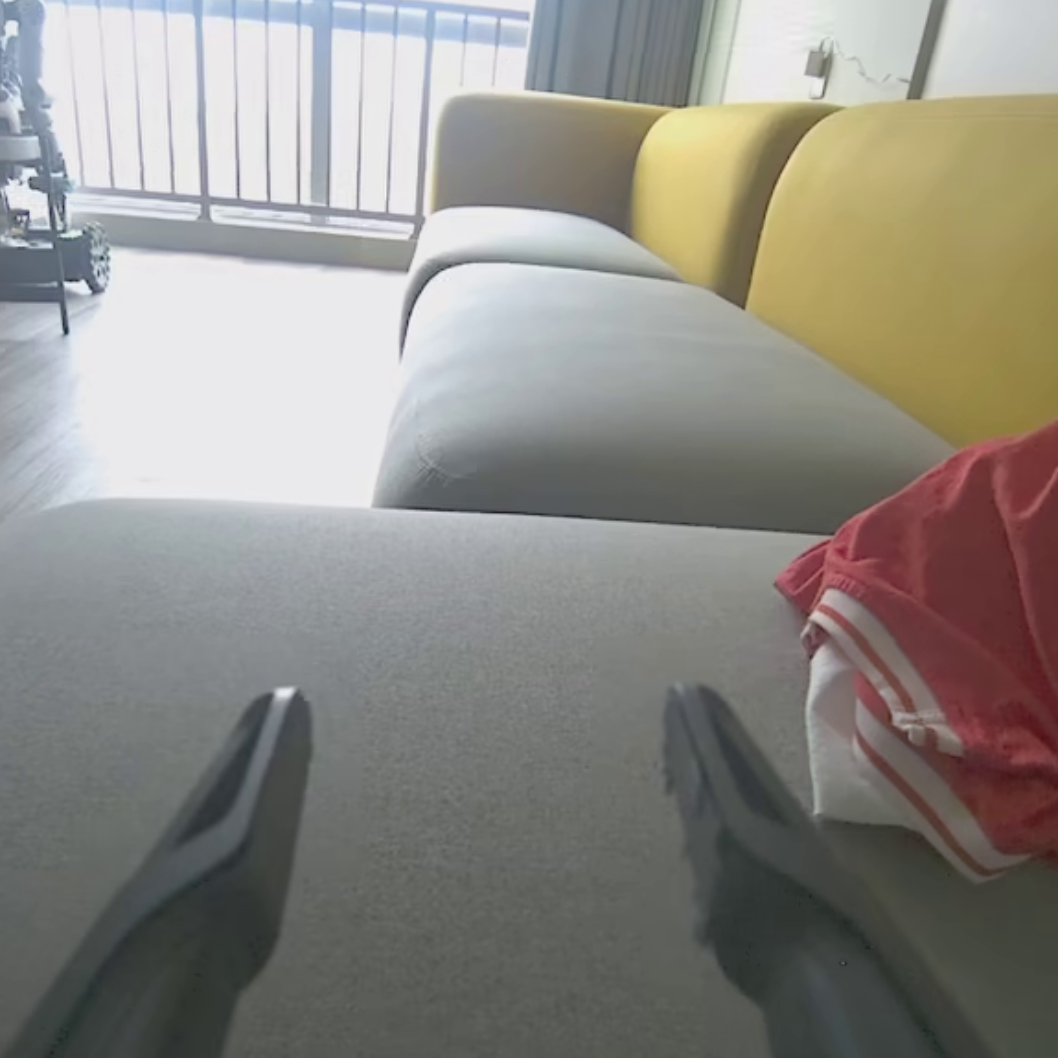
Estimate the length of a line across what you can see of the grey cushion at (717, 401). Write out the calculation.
Real size ≈ 53.5 cm
Endpoints: (405, 383), (902, 413)
Size in the image = sqrt((902 - 405)^2 + (413 - 383)^2) = 498 px
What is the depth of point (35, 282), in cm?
265.3
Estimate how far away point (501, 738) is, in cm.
33.7
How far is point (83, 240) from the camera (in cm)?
276.1
